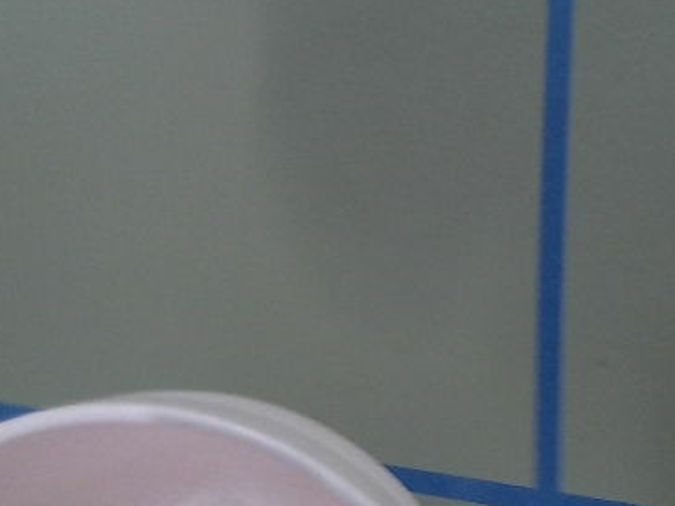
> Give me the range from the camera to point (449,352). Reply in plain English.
From the viewpoint of this photo, point (449,352) is 343 millimeters away.
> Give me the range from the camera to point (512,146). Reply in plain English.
From the viewpoint of this photo, point (512,146) is 327 millimeters away.
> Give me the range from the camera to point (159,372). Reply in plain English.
From the viewpoint of this photo, point (159,372) is 406 millimeters away.
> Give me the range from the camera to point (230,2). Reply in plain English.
From the viewpoint of this photo, point (230,2) is 379 millimeters away.
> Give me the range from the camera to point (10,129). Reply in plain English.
From the viewpoint of this photo, point (10,129) is 438 millimeters away.
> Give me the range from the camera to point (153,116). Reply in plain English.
From the viewpoint of this photo, point (153,116) is 400 millimeters away.
